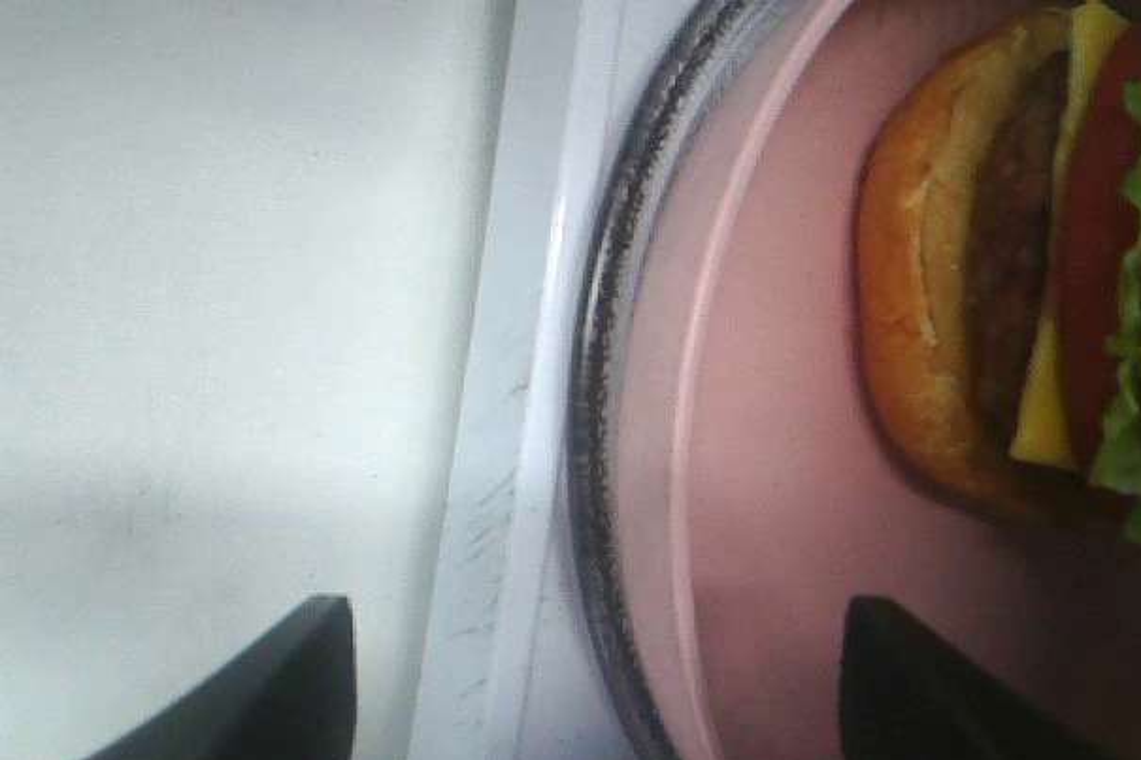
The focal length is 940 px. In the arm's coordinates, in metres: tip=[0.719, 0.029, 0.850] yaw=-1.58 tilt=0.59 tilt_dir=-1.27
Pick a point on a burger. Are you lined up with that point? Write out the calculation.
Burger: pixel (1032, 197)
Going straight down, the gripper lands at: (353, 490)
Gap right in the image ≈ 0.089 m
Gap up in the image ≈ 0.060 m
Image right, in the arm's axes = (cos(yaw), sin(yaw)) = (cos(-1.58), sin(-1.58)) = (-0.009, -1.000)
Image up, in the arm's axes = (-sin(yaw), cos(yaw)) = (1.000, -0.009)
Move = gap right × image right + gap up × image up = 0.089 × (-0.009, -1.000) + 0.060 × (1.000, -0.009) = (0.059, -0.090) m
New position = tip + move = (0.719, 0.029) + (0.059, -0.090) = (0.778, -0.061) m
Distance to move = √(0.059² + (-0.090)²) = 0.108 m
Lined up (within 0.02 m)? 0.108 ≥ 0.02, so no
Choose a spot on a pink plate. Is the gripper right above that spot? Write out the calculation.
Pink plate: pixel (768, 508)
Going straight down, the gripper lands at: (353, 490)
Gap right in the image ≈ 0.066 m
Gap up in the image ≈ 0.000 m
Image right, in the arm's axes = (cos(yaw), sin(yaw)) = (cos(-1.58), sin(-1.58)) = (-0.009, -1.000)
Image up, in the arm's axes = (-sin(yaw), cos(yaw)) = (1.000, -0.009)
Move = gap right × image right + gap up × image up = 0.066 × (-0.009, -1.000) + 0.000 × (1.000, -0.009) = (-0.001, -0.066) m
New position = tip + move = (0.719, 0.029) + (-0.001, -0.066) = (0.718, -0.037) m
Distance to move = √((-0.001)² + (-0.066)²) = 0.066 m
Lined up (within 0.02 m)? 0.066 ≥ 0.02, so no
